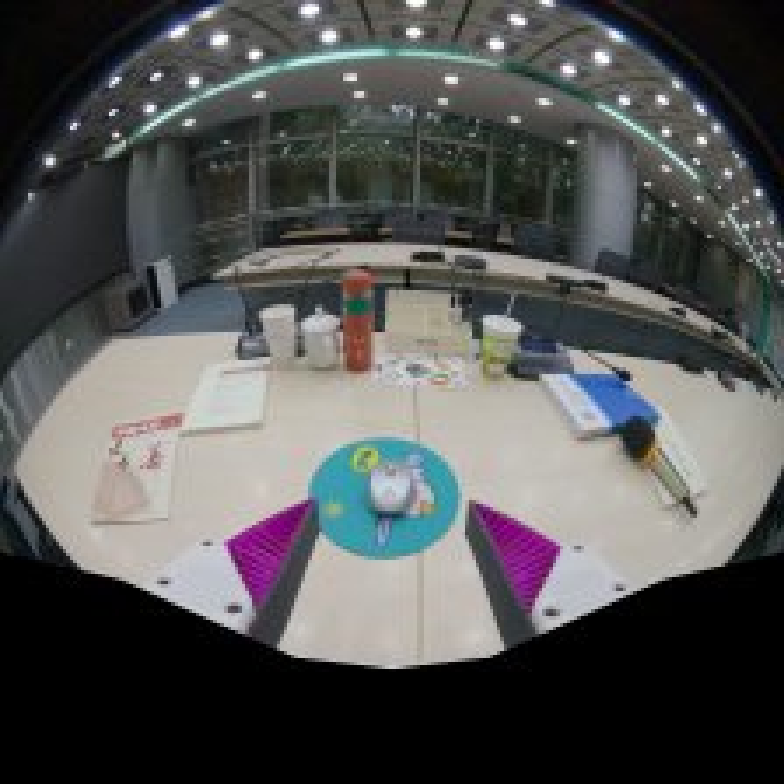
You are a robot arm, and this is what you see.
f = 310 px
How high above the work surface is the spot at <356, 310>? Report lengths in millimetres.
148 millimeters

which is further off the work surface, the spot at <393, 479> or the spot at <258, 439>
the spot at <393, 479>

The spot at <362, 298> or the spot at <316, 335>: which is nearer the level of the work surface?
the spot at <316, 335>

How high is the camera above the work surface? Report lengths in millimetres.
374 millimeters

